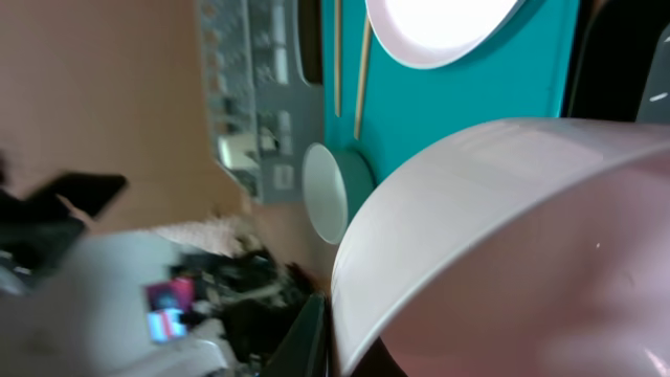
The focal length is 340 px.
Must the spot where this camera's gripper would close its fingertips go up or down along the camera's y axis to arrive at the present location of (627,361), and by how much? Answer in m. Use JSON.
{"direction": "down", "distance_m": 0.026}

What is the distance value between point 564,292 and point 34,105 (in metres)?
1.057

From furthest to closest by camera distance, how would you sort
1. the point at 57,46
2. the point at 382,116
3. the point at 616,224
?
the point at 57,46 > the point at 382,116 > the point at 616,224

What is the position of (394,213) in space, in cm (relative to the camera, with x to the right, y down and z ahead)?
(1.4, 0.6, 7.8)

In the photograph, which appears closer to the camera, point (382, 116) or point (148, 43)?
point (382, 116)

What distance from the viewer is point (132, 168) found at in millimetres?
907

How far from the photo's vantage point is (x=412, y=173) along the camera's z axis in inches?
3.34

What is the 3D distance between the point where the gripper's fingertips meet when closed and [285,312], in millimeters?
506

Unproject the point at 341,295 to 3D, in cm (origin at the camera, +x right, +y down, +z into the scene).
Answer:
(0.2, 2.4, 7.6)

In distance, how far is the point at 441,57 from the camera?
26.5 cm

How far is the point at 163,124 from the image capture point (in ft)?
3.005

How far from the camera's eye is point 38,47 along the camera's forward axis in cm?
77.1

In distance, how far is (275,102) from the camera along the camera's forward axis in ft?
1.491

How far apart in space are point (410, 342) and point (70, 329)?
3962 mm

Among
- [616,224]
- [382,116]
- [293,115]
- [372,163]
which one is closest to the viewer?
[616,224]

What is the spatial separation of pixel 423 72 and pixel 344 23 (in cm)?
16.1

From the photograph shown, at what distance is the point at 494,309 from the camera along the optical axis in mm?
127

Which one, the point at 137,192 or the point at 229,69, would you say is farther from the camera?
the point at 137,192

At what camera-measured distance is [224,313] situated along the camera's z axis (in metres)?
0.529

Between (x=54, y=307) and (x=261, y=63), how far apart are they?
3.651 meters

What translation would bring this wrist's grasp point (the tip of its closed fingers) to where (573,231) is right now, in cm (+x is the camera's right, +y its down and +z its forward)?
(8.4, -1.9, 2.2)

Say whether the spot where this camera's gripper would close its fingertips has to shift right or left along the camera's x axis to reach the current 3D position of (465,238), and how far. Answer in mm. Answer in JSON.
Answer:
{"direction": "right", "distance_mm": 22}

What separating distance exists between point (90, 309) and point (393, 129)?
146.52 inches

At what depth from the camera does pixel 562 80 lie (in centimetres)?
19.8

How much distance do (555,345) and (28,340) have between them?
411.4 cm

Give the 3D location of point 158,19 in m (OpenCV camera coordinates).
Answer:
(-0.441, -0.426, 0.856)

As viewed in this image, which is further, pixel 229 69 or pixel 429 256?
pixel 229 69
